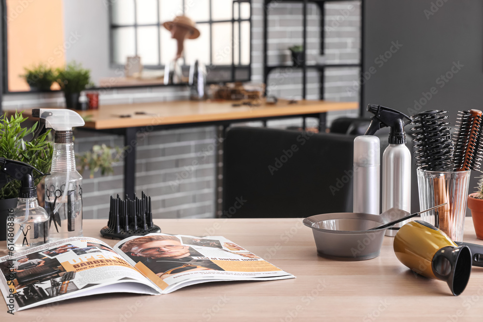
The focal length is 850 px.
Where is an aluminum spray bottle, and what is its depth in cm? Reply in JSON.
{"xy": [394, 162], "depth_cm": 153.2}
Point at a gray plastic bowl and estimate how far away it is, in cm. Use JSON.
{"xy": [347, 235], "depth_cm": 141.5}
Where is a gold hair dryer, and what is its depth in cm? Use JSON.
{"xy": [433, 255], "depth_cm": 131.4}
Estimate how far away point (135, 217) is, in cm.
158.6
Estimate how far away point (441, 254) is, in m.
1.302
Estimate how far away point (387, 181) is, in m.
1.545
